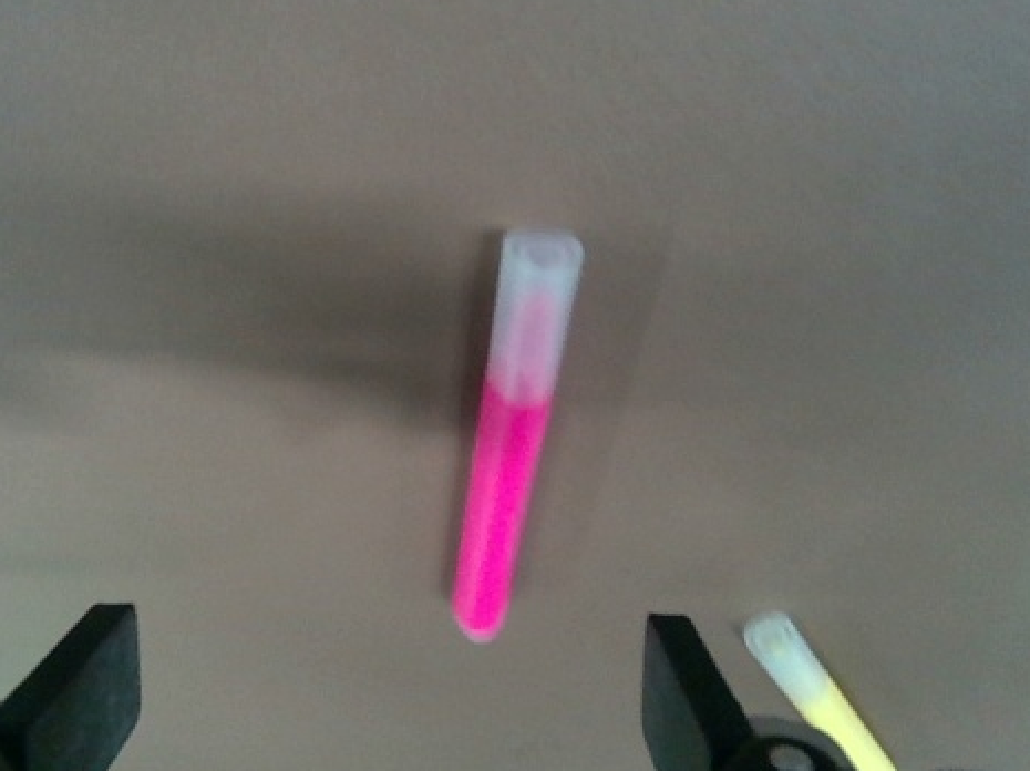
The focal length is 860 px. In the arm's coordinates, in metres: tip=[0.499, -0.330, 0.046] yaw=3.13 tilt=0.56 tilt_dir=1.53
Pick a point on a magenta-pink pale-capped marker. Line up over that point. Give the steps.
Magenta-pink pale-capped marker: pixel (508, 464)
Going straight down, the gripper lands at: (404, 448)
Offset right in the image: about 0.025 m
Offset up in the image: about 0.003 m
Image right, in the arm's axes = (cos(yaw), sin(yaw)) = (cos(3.13), sin(3.13)) = (-1.000, 0.012)
Image up, in the arm's axes = (-sin(yaw), cos(yaw)) = (-0.012, -1.000)
Move = offset right * image right + offset up * image up = 0.025 * (-1.000, 0.012) + 0.003 * (-0.012, -1.000) = (-0.025, -0.003) m
Goal = tip + move = (0.499, -0.330) + (-0.025, -0.003) = (0.474, -0.333) m
Distance to move = sqrt((-0.025)^2 + (-0.003)^2) = 0.025 m
Lined up to begin with (within 0.02 m)? 0.025 >= 0.02, so no
